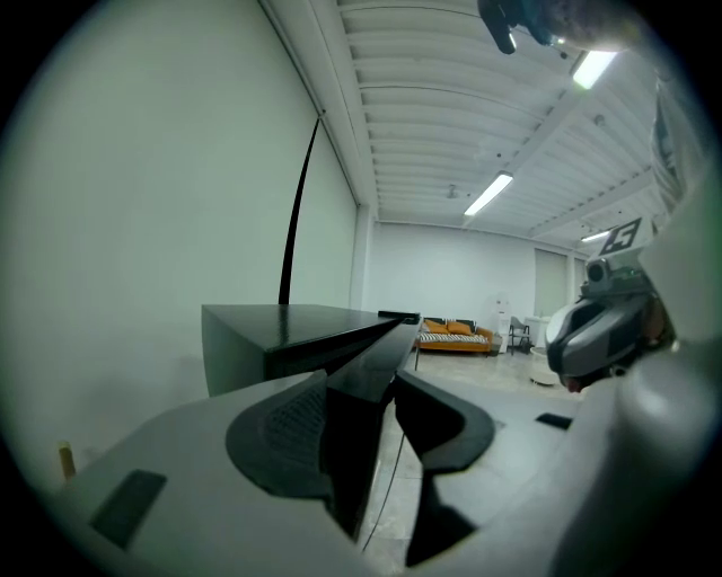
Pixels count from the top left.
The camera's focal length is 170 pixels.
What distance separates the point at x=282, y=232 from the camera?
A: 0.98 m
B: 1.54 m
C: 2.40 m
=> A
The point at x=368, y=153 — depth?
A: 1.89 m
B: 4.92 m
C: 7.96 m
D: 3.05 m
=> A
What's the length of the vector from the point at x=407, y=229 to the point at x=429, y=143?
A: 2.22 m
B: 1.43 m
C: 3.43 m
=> A
